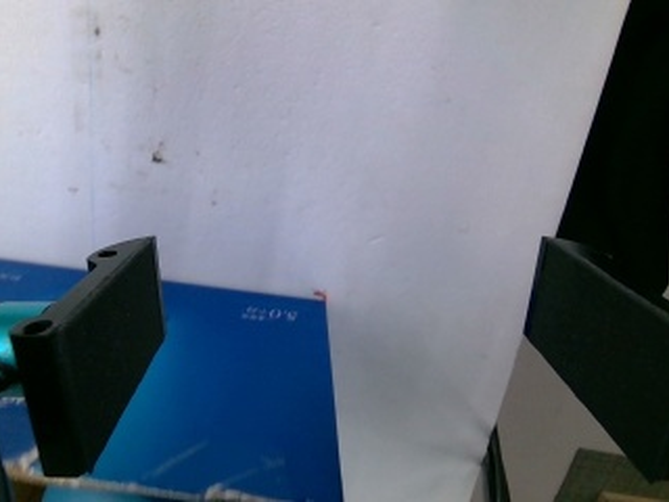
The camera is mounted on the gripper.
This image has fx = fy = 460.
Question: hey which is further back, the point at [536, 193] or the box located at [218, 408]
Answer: Looks like the point at [536, 193].

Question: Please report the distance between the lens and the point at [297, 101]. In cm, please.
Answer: Depth: 26.3 cm.

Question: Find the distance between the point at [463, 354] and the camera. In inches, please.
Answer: That's 12.9 in.

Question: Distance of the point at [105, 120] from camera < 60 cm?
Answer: yes

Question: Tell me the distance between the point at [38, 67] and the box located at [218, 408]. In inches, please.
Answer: About 8.5 in, straight-line.

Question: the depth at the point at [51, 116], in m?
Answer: It's 0.254 m away.

